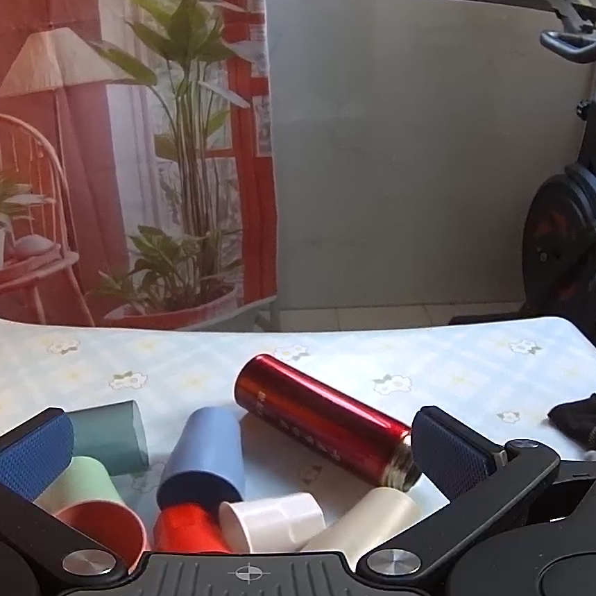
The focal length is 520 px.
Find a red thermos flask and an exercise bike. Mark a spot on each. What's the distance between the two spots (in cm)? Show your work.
Red thermos flask: at (361, 438), depth ≈ 40.2 cm
Exercise bike: at (584, 263), depth ≈ 102.4 cm
Difference in the image plane ≈ 71.9 cm
Depth difference = 102.4 − 40.2 = 62.2 cm
Total distance = √(difference in the image plane² + depth difference²) = √(71.9² + 62.2²) = 95.1 cm
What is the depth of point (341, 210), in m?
1.47
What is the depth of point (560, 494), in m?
0.07
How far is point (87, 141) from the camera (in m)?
0.93
